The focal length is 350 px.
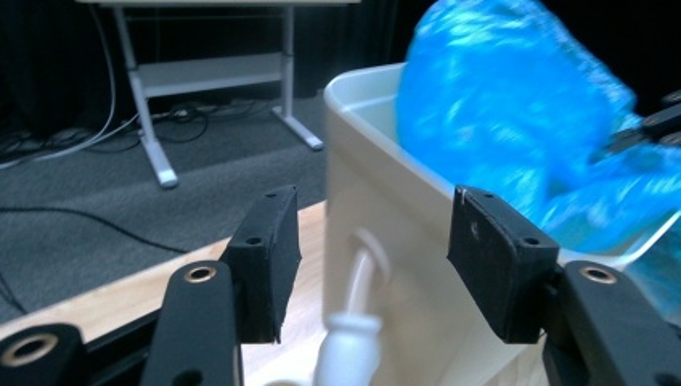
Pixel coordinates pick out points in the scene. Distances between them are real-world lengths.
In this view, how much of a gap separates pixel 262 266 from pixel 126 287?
42.6 centimetres

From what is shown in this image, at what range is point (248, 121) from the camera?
201.1cm

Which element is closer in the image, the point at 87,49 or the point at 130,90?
the point at 87,49

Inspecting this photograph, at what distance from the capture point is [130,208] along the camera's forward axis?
4.477ft

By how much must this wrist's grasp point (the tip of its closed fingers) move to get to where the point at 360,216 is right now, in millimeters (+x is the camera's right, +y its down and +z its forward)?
(1, 5, 88)

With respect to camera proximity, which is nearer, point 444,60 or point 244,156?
point 444,60

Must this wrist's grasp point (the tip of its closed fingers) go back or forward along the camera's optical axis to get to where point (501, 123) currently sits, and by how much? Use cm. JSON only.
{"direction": "forward", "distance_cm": 8.0}

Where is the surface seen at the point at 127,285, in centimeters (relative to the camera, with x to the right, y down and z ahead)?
(-25.4, 10.9, 41.2)

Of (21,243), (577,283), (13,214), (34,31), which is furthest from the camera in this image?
(34,31)

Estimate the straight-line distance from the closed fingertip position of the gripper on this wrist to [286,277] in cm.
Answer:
3.8

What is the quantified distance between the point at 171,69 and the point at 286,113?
643mm

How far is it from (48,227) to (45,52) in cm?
78.0

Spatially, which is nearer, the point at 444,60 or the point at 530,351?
the point at 444,60

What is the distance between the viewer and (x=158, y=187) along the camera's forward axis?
4.849 feet

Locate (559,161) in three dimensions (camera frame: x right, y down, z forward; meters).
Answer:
(0.122, -0.018, 0.194)

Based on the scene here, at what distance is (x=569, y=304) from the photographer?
2.39 inches

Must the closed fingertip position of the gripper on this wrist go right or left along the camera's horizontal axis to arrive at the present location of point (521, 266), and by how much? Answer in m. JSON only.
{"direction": "right", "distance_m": 0.026}

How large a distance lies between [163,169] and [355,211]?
60.87 inches

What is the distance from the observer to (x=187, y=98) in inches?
78.80

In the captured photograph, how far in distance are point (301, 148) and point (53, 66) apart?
1.14 metres

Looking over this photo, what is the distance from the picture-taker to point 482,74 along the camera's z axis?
199 mm

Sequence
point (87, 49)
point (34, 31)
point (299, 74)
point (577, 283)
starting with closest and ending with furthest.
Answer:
point (577, 283), point (34, 31), point (87, 49), point (299, 74)

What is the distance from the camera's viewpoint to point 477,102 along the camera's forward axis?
19.6cm

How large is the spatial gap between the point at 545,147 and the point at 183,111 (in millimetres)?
2083

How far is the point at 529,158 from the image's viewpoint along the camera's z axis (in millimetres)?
190

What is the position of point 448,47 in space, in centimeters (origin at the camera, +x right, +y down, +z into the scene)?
(6.2, -8.4, 20.0)

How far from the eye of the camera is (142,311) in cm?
39.0
